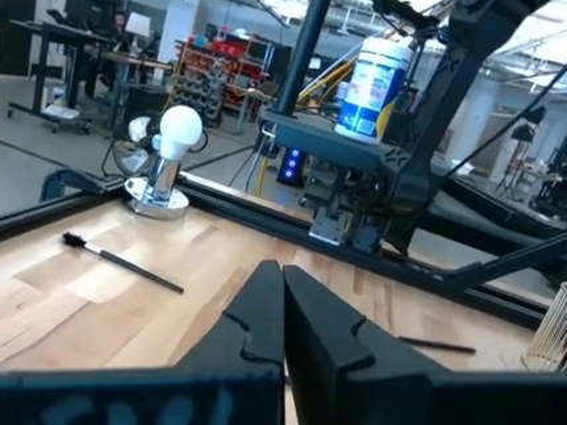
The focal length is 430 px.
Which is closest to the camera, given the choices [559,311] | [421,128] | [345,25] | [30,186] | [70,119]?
[559,311]

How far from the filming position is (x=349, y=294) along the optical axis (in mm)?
552

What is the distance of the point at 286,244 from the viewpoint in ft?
2.133

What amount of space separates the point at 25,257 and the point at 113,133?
12.201 feet

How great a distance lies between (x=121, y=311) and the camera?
0.369 metres

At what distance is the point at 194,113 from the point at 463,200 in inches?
28.85

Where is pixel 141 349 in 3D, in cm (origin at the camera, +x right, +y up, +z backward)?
(-11.4, -10.9, -33.3)

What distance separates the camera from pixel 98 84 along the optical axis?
14.497ft

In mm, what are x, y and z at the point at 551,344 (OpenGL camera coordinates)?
(297, -146, -499)

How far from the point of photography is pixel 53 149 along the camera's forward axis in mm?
3328

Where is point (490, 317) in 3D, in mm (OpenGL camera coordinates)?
(287, -147, -622)

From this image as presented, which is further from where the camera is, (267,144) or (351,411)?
(267,144)

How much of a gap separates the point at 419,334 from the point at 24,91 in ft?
18.297

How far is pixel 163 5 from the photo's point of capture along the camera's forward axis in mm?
4498

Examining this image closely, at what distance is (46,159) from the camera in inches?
120.70

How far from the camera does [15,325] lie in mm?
309

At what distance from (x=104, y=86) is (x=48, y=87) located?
60.5 cm

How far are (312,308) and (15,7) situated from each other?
548.2cm

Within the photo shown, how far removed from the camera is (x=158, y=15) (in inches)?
177.91

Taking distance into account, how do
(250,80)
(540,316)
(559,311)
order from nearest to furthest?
(559,311)
(540,316)
(250,80)

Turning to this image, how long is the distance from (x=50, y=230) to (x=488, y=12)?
56.1 centimetres

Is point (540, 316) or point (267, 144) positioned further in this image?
point (267, 144)

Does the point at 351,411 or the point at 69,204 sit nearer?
the point at 351,411
